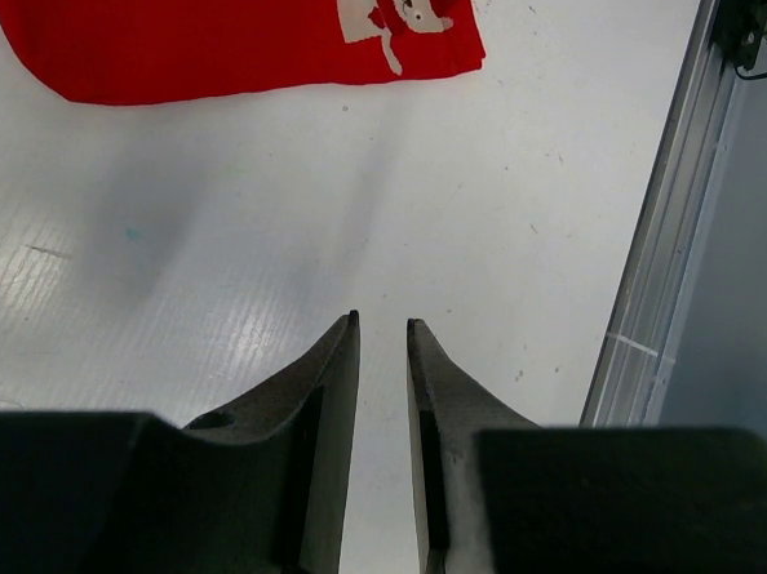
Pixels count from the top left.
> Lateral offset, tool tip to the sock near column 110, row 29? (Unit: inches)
4.7 inches left
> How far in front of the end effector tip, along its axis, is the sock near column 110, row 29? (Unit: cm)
13.2 centimeters
